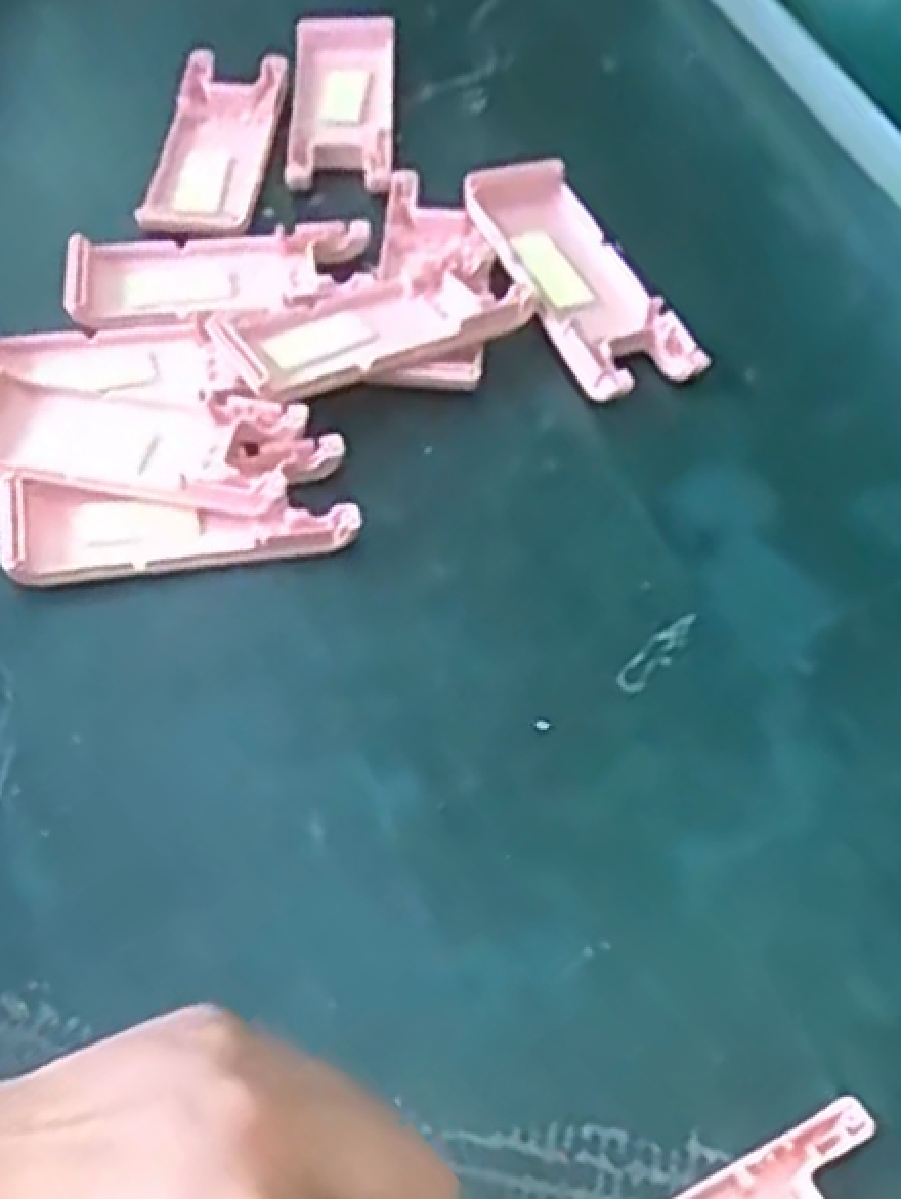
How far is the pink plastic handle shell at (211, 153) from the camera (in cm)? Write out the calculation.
Opposite edges: (269, 54), (208, 235)
Real size ≈ 7.3 cm
Size in pixels = √((269 - 208)² + (235 - 54)²) = 191 px
Focal length ≈ 1260 px
Distance from the camera = focal length × real size / size in pixels = 1260 × 7.3 / 191 = 48.2 cm
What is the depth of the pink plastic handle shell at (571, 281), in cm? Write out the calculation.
Opposite edges: (512, 164), (678, 383)
Real size ≈ 9.4 cm
Size in pixels = √((678 - 512)² + (383 - 164)²) = 275 px
Distance from the camera = focal length × real size / size in pixels = 1260 × 9.4 / 275 = 43.1 cm
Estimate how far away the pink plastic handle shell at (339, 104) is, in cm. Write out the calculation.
Opposite edges: (374, 16), (370, 192)
Real size ≈ 6.9 cm
Size in pixels = √((374 - 370)² + (192 - 16)²) = 176 px
Distance from the camera = focal length × real size / size in pixels = 1260 × 6.9 / 176 = 49.4 cm
